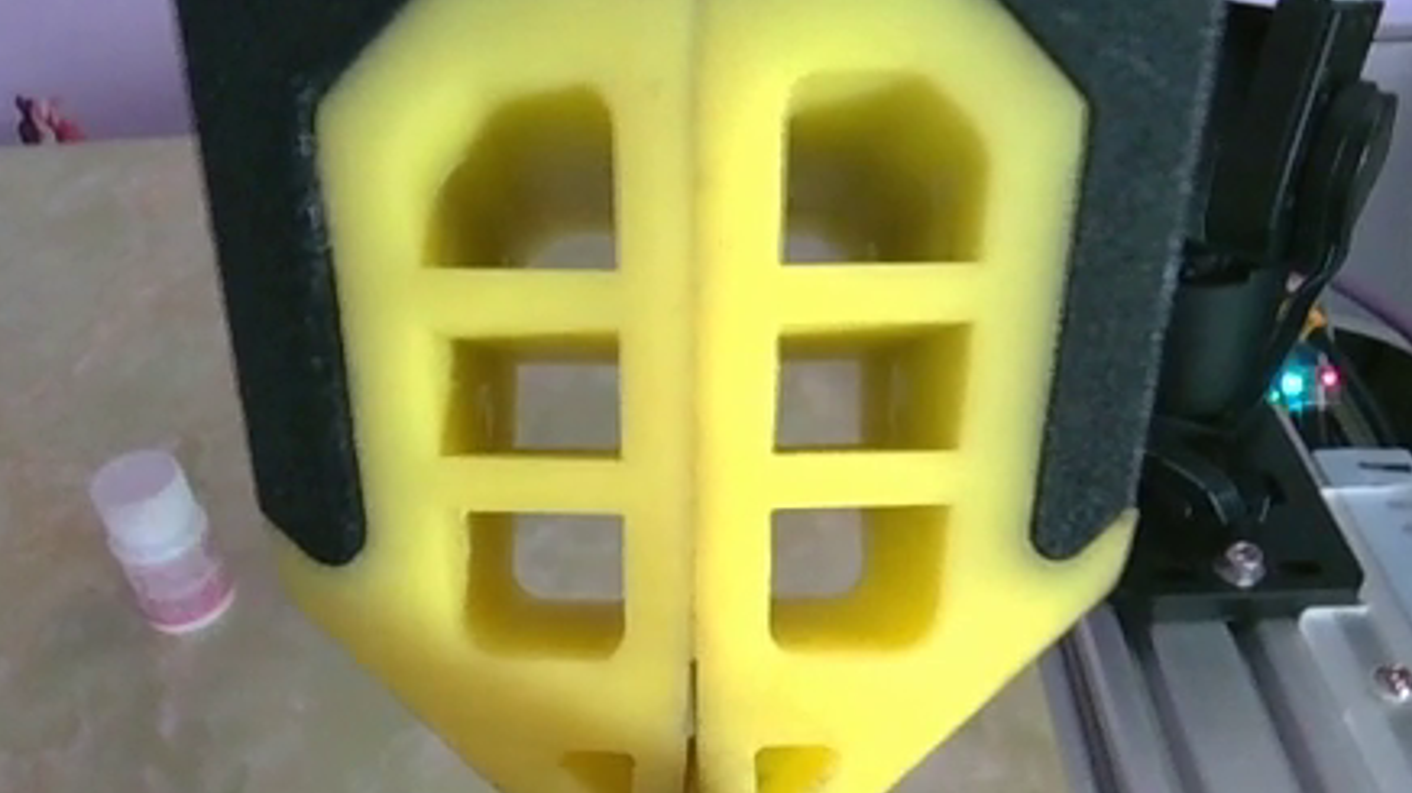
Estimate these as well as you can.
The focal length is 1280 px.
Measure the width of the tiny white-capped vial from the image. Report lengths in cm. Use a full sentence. The true width of the tiny white-capped vial is 2.6 centimetres.
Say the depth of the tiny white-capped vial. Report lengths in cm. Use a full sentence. Looking through the camera, the tiny white-capped vial is about 36.1 centimetres away.
